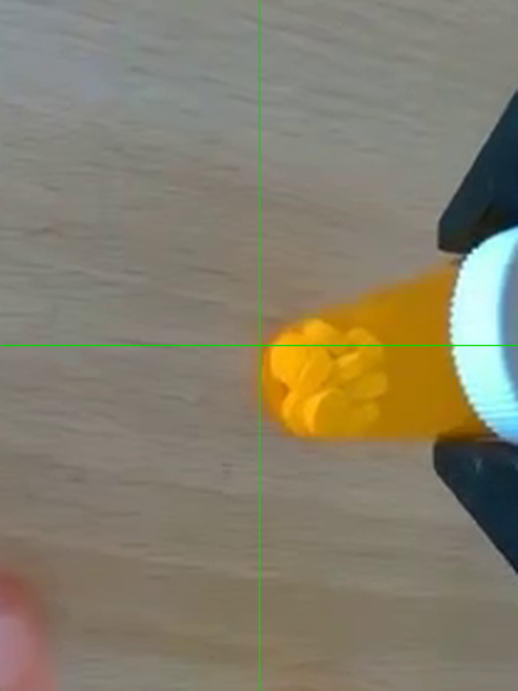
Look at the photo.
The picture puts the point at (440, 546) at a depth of 5.9 inches.
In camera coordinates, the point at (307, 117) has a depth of 5.4 inches.
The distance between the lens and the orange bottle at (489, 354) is 3.0 inches.
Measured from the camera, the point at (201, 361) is 5.2 inches away.
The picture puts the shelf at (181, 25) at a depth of 5.1 inches.
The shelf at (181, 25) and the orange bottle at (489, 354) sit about 3.2 inches from each other.
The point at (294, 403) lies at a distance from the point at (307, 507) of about 0.9 inches.
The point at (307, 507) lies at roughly 5.5 inches from the camera.
